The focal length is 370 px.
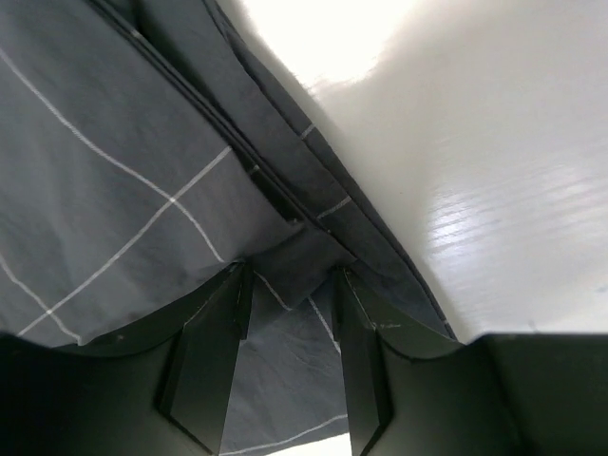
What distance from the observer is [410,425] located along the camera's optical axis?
0.06m

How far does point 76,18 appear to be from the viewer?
4.16 inches

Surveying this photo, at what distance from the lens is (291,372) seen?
168 mm

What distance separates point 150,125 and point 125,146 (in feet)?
0.04

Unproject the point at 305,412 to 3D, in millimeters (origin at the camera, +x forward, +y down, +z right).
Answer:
(172, 84, 1)

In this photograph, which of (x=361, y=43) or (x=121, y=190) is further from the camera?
(x=121, y=190)

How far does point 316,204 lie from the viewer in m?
0.13

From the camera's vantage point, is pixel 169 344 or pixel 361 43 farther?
pixel 361 43

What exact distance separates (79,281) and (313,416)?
12.3 cm

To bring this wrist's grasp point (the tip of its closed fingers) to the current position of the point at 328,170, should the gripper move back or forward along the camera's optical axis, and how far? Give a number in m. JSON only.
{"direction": "back", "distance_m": 0.026}

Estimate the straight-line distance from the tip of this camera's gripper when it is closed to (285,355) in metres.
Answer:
0.04

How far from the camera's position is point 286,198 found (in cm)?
12.5

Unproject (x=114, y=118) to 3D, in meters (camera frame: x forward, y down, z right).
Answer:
(0.119, -0.036, -0.061)

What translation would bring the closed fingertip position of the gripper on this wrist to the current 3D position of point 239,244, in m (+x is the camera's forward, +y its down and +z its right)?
(-0.014, -0.012, -0.017)

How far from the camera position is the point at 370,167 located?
125mm

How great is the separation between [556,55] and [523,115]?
0.02 metres

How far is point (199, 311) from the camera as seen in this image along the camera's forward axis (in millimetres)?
95

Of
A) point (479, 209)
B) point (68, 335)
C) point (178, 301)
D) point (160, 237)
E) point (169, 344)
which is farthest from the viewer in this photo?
point (68, 335)

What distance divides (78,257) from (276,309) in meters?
0.09

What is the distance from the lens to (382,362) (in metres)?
0.06

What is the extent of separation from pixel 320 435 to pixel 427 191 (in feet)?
0.41

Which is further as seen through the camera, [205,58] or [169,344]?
[205,58]

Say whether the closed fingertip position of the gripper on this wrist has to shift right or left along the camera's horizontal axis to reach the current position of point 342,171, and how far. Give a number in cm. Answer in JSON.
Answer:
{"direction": "right", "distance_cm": 1.9}

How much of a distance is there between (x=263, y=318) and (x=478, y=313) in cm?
8.4

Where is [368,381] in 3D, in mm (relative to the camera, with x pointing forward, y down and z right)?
(74, 30, 13)

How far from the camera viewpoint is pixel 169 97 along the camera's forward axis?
11.4 cm

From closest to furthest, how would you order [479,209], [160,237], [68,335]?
[479,209], [160,237], [68,335]
